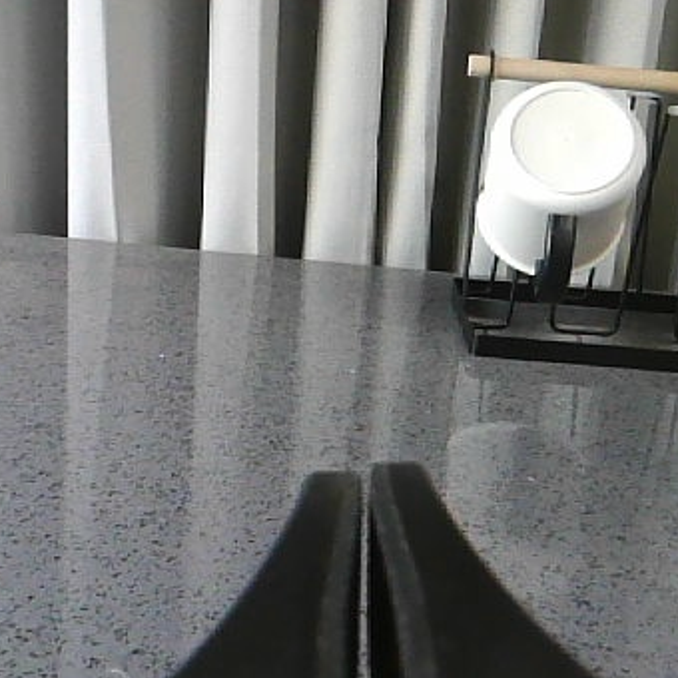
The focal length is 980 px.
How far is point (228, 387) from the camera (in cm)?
52.4
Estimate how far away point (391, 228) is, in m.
0.79
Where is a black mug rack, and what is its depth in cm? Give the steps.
Location: (517, 314)
Endpoints: (641, 367), (666, 73)
Apparent span = √((666 - 641)² + (367 - 73)²) = 295 px
True span ≈ 18.5 cm
Distance = focal length · true span / apparent span = 980 · 18.5 / 295 = 61.5 cm
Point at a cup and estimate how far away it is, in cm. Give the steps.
Location: (567, 142)
Endpoints: (545, 259), (579, 85)
Apparent span = √((579 - 545)² + (259 - 85)²) = 177 px
True span ≈ 10.3 cm
Distance = focal length · true span / apparent span = 980 · 10.3 / 177 = 57.0 cm
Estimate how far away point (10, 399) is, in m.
0.49
